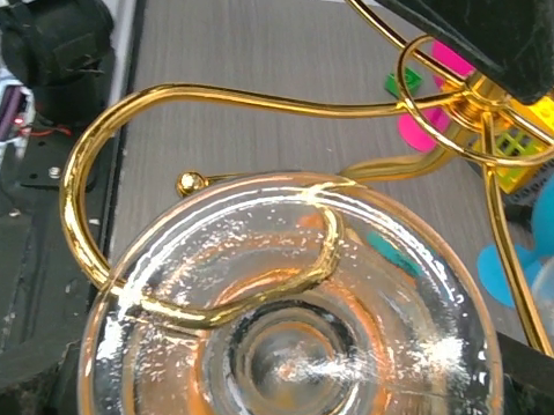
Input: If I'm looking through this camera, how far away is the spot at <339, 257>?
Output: about 8.1 cm
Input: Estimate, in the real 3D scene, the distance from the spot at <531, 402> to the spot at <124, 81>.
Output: about 57.8 cm
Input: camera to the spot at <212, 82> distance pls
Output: about 59.4 cm
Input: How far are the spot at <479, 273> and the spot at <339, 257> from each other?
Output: about 45.5 cm
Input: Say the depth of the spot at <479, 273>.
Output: about 48.9 cm
